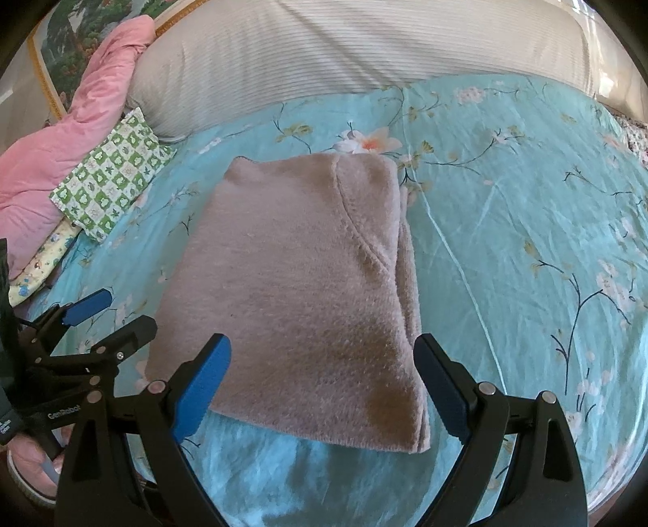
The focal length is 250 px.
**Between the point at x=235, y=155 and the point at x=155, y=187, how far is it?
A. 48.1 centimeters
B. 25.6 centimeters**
B

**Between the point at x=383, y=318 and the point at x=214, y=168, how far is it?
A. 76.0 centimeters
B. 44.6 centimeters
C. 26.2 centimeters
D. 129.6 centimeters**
B

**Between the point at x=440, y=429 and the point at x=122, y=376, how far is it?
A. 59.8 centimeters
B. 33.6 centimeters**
B

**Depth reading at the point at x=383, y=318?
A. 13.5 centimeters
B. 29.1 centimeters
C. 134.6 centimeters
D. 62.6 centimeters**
A

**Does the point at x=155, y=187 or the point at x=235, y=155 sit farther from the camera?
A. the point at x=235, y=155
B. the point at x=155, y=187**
B

